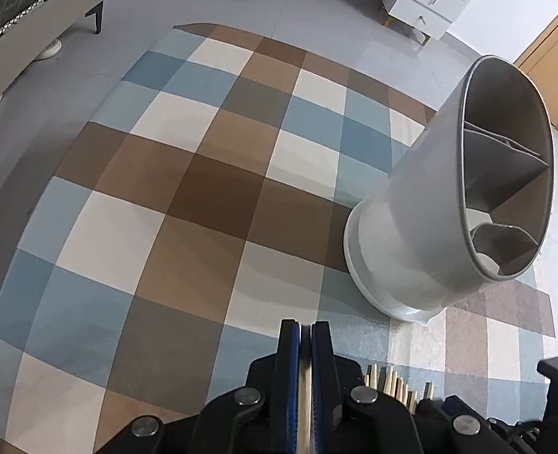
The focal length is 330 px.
So how far away from us is the point at (79, 50) in this picture?
0.771 metres
What distance separates the point at (298, 14) from the point at (161, 402)?
1.530 metres
I wonder if the point at (298, 14) is further away from the camera than the point at (49, 321).
yes
From the camera, how far is the point at (161, 402)?
0.171 metres
Does the camera see the point at (453, 425) from a shorter distance than the point at (298, 318)?
yes
how far away is the point at (85, 224) from the camera in this shot
0.209 metres
How far are the point at (298, 318) and the point at (453, 425) from each other?
0.171 metres
